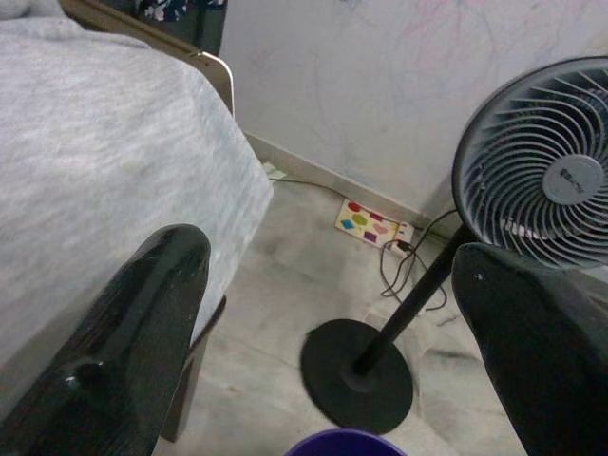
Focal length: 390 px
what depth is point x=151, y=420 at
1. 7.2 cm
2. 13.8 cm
1

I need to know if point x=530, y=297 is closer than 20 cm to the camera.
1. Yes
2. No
1

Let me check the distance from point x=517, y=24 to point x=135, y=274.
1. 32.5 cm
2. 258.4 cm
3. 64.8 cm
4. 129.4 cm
4

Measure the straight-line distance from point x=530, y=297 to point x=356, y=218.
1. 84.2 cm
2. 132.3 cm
2

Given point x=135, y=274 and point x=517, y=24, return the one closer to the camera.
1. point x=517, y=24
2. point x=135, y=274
2

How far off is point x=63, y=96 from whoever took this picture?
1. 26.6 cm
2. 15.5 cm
2

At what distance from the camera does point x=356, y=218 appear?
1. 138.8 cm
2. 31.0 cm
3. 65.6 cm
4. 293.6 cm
1

